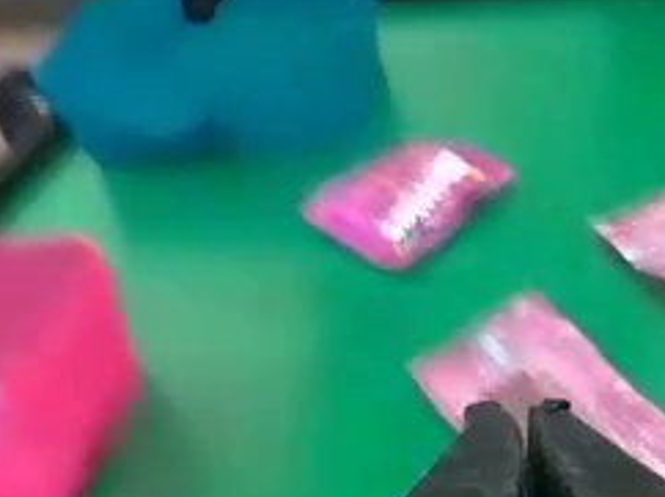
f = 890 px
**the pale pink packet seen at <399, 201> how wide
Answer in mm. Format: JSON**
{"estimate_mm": 89}

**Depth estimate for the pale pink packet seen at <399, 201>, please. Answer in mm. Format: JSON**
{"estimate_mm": 436}

